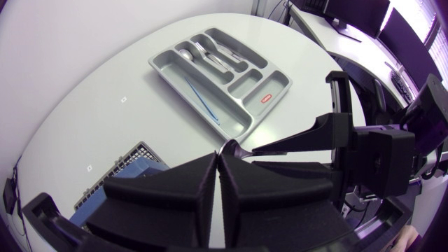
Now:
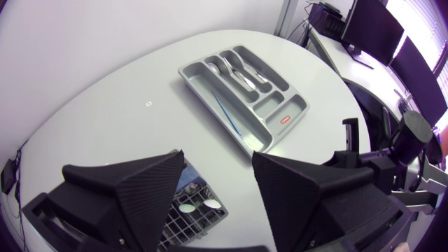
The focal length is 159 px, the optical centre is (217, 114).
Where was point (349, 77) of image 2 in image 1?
[337, 51]
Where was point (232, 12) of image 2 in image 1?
out of view
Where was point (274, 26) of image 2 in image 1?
[250, 6]
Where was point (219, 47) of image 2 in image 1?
[190, 32]
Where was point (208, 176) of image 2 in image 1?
hidden
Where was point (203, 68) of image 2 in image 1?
[174, 56]
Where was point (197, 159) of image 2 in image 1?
[173, 151]
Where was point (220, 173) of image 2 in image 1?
hidden
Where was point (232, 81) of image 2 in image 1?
[206, 65]
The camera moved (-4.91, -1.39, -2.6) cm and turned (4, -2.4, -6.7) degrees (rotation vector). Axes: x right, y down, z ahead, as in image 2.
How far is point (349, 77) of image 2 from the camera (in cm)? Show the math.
Match in image 1: (337, 51)
Lens distortion: too large to triangulate
Depth ≈ 66.0 cm
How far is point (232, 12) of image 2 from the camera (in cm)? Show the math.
Match in image 1: out of view, so can't triangulate
Depth ≈ 74.1 cm
